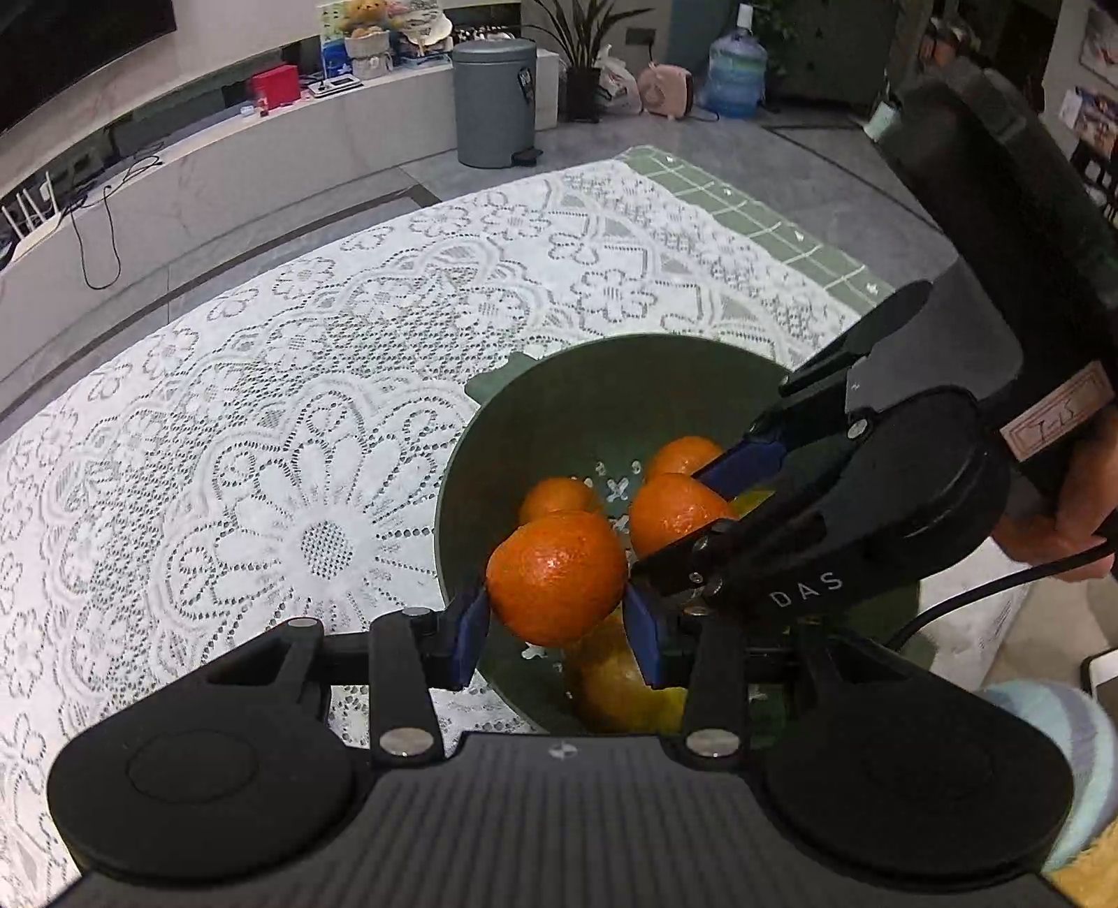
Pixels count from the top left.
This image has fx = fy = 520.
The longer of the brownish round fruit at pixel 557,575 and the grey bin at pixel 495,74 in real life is the grey bin.
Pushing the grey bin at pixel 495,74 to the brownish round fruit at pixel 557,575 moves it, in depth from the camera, closer
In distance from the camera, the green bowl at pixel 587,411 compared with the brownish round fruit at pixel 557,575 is farther.
